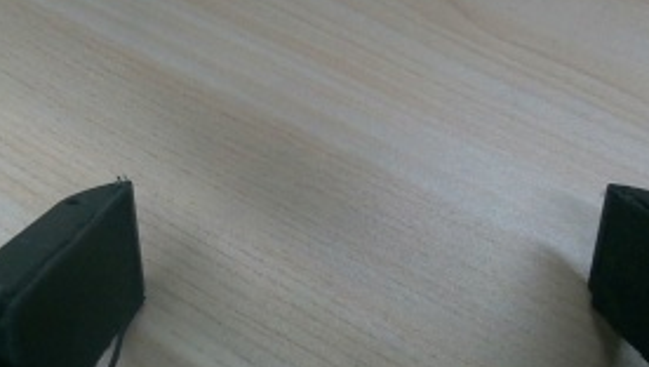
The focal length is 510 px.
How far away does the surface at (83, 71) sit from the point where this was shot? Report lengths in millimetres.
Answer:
126 mm
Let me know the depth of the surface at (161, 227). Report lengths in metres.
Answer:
0.108 m
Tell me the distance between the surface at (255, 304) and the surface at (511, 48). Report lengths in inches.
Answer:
3.5 in
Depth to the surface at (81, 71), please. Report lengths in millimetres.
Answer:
126 mm
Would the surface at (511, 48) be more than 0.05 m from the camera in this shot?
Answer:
Yes
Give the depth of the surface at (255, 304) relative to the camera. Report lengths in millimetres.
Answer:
101 mm
